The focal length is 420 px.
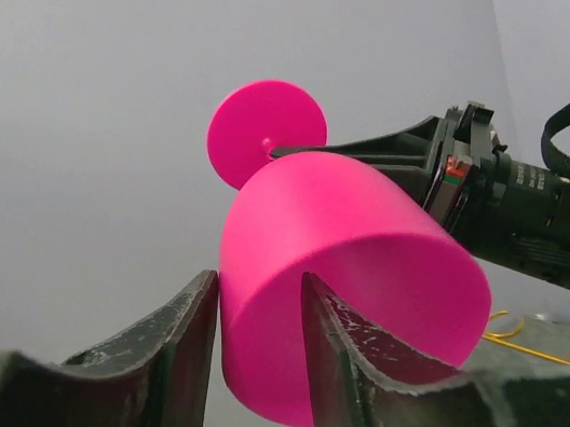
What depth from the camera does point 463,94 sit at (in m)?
0.90

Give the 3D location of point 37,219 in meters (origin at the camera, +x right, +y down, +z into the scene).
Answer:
(-0.354, 0.008, 0.584)

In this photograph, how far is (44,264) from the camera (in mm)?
590

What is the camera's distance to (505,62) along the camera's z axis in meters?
0.93

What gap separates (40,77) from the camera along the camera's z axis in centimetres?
57.5

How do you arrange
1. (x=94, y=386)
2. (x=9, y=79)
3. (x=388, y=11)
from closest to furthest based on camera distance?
(x=94, y=386), (x=9, y=79), (x=388, y=11)

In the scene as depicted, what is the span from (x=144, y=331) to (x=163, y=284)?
1.942 feet

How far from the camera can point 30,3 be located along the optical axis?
1.853 feet

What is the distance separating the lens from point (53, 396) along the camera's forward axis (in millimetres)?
40

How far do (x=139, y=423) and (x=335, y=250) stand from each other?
2.65 inches

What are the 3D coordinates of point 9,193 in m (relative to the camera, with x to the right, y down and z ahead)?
(-0.384, -0.028, 0.567)

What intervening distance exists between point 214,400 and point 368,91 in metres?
0.62

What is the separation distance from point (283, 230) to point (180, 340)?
0.150 ft

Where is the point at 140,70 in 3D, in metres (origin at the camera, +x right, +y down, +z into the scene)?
(-0.217, -0.215, 0.631)

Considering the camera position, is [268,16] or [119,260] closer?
[119,260]

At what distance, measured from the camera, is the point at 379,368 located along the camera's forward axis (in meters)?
0.08

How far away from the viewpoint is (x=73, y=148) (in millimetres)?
599

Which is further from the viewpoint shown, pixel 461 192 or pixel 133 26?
pixel 133 26

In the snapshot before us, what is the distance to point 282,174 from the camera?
15.5cm

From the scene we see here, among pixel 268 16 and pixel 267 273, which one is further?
pixel 268 16

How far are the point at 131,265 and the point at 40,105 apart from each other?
263 millimetres

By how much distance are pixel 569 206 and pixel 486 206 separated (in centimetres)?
3.9

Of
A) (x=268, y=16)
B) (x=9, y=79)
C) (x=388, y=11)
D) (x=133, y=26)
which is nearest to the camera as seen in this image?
(x=9, y=79)
